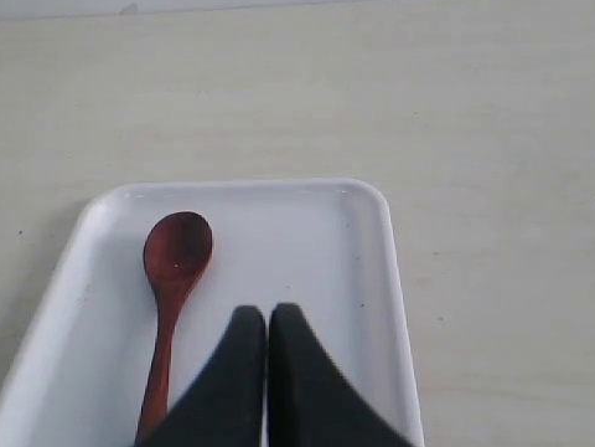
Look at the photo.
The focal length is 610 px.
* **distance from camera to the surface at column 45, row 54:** 24 in.
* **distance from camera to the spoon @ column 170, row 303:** 13 in.
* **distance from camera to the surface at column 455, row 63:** 21 in.
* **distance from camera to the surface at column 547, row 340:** 12 in.
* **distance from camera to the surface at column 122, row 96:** 21 in.
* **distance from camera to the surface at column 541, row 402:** 12 in.
